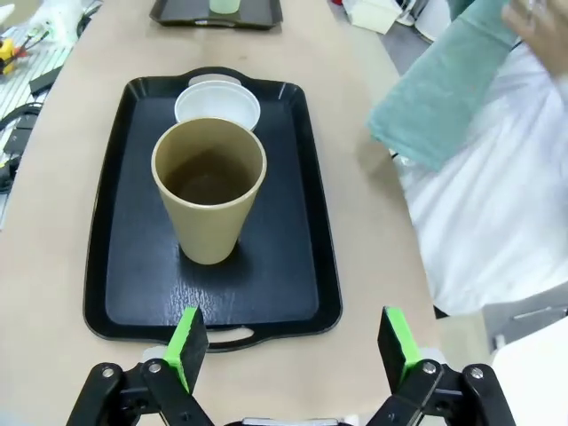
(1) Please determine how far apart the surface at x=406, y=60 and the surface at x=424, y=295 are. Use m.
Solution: 2.59
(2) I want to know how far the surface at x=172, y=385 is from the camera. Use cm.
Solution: 9
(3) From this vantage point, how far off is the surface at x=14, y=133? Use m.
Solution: 0.52
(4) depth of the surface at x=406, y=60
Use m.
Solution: 2.37
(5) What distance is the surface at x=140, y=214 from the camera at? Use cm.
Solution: 37
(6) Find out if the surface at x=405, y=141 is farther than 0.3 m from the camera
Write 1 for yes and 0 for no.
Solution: 1
